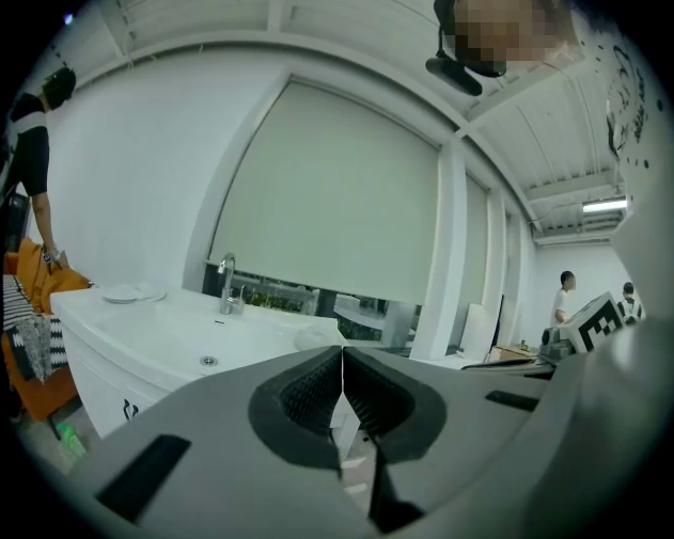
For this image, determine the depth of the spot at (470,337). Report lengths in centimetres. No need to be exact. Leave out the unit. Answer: 154
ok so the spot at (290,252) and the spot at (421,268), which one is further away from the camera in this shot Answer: spot at (421,268)
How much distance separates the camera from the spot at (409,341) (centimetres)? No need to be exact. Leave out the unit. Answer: 157
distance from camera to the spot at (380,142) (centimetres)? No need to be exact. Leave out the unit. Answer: 105
